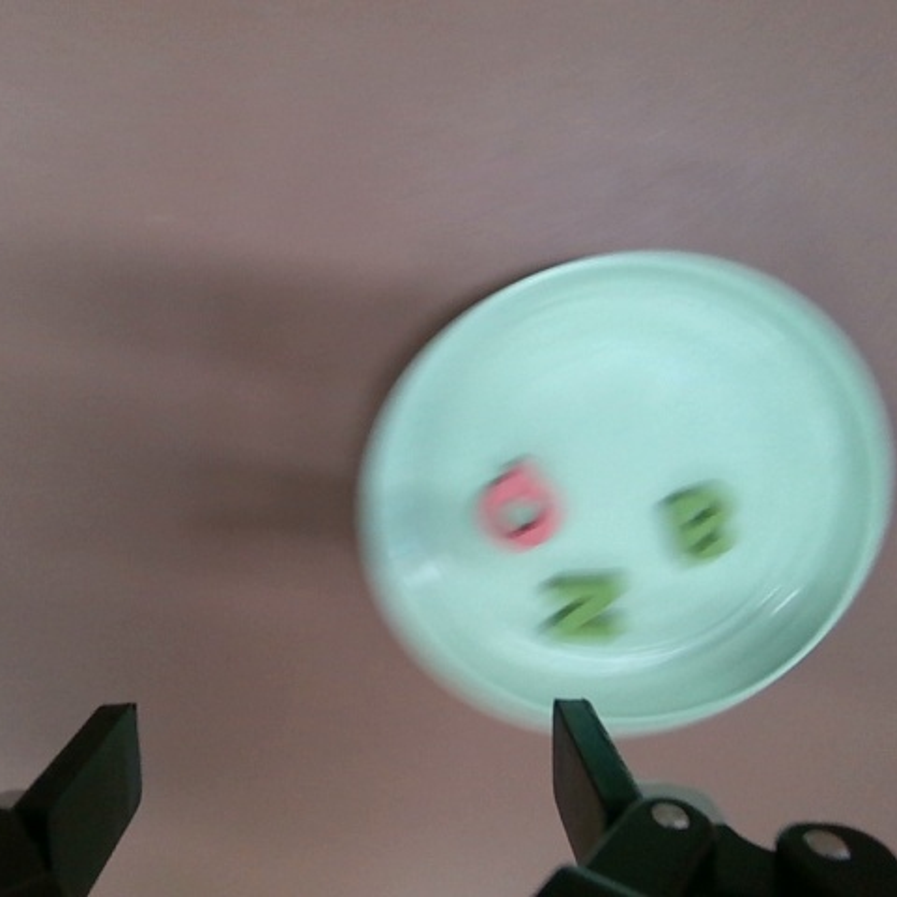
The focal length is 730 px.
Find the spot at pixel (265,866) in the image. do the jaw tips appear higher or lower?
higher

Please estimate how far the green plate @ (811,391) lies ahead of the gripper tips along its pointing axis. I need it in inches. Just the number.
4.8

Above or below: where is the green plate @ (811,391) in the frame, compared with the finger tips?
above

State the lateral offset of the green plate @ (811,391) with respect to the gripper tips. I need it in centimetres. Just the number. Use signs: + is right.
17.4

